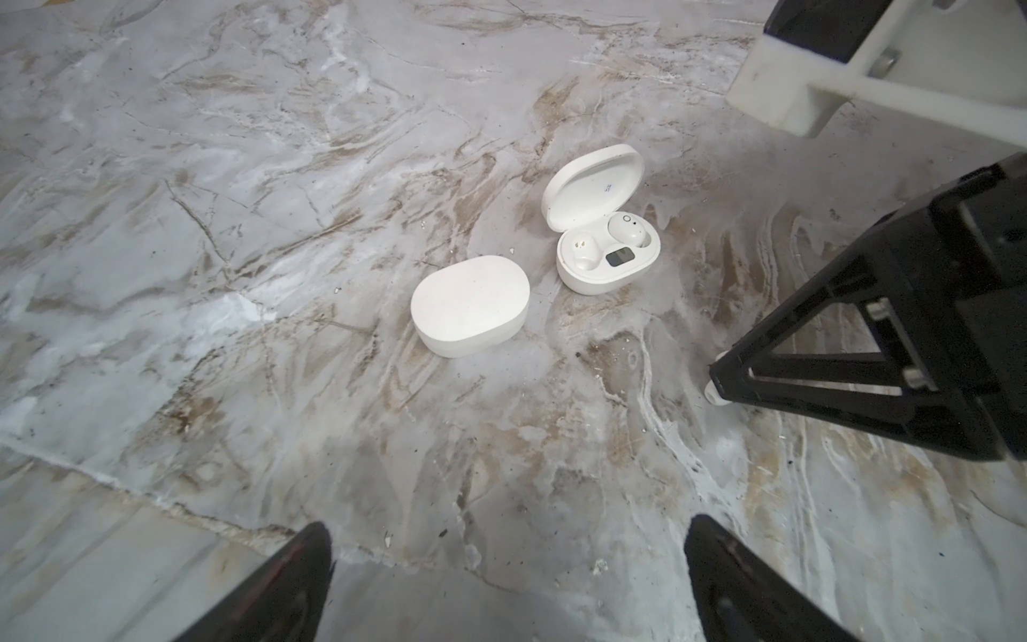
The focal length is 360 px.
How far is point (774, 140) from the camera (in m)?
0.27
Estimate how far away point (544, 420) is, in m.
0.17
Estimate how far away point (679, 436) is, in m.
0.17
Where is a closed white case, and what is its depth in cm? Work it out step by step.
Location: (469, 305)
Endpoints: (414, 325), (529, 286)
Size in pixels = √((529 − 414)² + (325 − 286)²) = 121 px
True size ≈ 5.8 cm
Distance from the camera = focal length × true size / size in pixels = 360 × 5.8 / 121 = 17.3 cm
